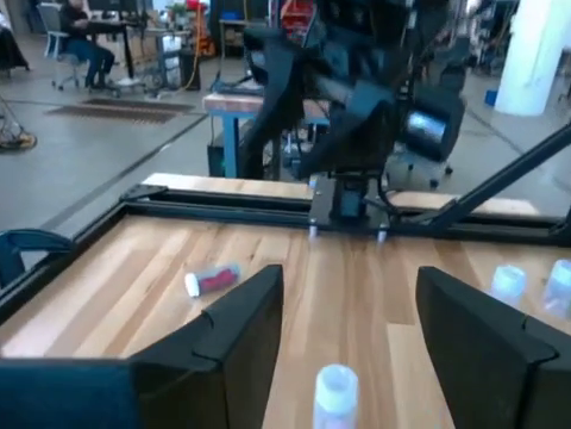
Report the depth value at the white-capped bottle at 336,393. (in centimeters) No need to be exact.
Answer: The estimated depth of the white-capped bottle at 336,393 from the camera is 28 cm.
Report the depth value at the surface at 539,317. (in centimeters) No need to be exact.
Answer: The estimated depth of the surface at 539,317 from the camera is 43 cm.
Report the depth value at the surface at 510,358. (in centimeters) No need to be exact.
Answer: The estimated depth of the surface at 510,358 from the camera is 6 cm.
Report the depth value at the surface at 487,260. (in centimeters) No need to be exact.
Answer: The estimated depth of the surface at 487,260 from the camera is 54 cm.
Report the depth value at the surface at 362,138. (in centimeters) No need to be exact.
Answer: The estimated depth of the surface at 362,138 from the camera is 28 cm.
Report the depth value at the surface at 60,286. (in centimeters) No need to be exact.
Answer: The estimated depth of the surface at 60,286 from the camera is 49 cm.
